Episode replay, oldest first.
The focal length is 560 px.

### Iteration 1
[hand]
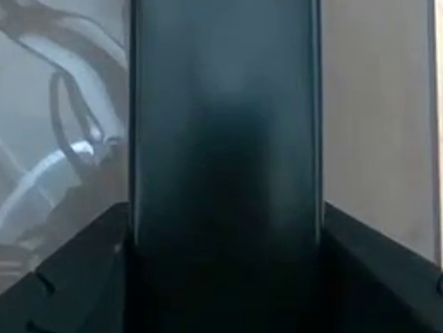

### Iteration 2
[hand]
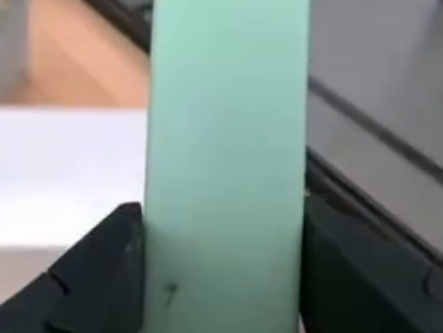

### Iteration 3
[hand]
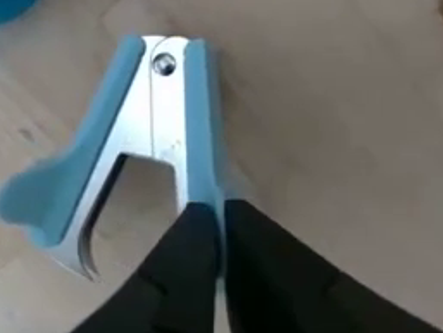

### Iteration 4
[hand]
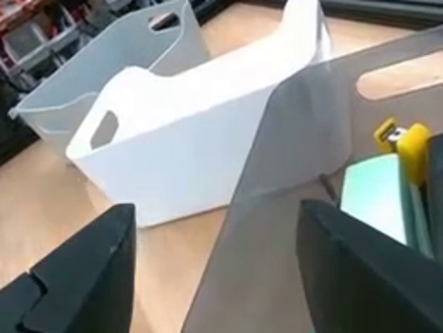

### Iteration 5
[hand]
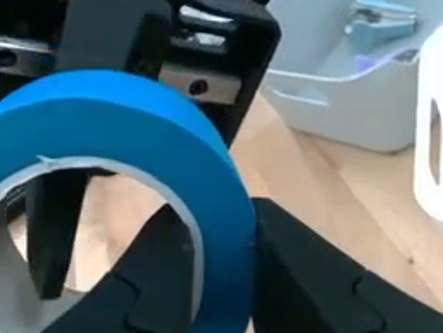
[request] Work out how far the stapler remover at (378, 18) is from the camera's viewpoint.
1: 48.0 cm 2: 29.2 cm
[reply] 1
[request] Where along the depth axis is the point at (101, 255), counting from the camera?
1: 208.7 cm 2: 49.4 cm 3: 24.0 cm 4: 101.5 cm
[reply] 2
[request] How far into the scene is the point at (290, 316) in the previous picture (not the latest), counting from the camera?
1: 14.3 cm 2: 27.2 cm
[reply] 2
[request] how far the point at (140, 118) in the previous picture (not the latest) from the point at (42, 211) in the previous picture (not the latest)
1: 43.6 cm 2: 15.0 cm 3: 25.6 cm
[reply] 2
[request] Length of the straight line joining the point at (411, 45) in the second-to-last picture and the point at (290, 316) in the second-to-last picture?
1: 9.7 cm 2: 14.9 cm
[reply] 2
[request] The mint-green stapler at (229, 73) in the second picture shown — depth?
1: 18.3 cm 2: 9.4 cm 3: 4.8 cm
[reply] 2
